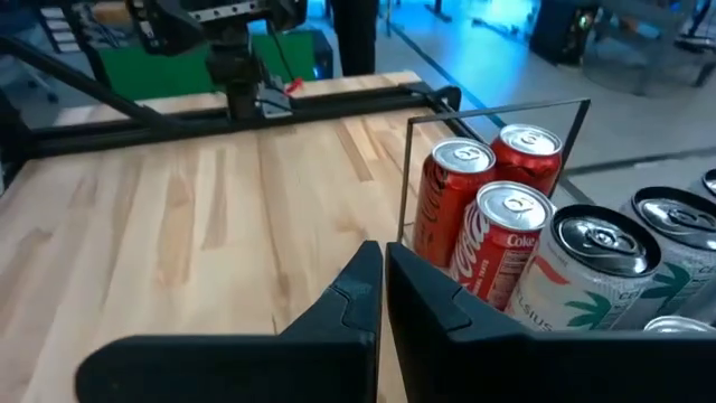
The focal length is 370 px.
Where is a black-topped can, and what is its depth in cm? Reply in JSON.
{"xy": [677, 214], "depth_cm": 21.1}
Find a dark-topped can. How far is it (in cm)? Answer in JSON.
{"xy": [595, 259], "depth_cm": 18.7}
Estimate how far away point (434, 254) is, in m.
0.358
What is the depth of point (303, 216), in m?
0.502
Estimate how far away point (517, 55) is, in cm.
326.8
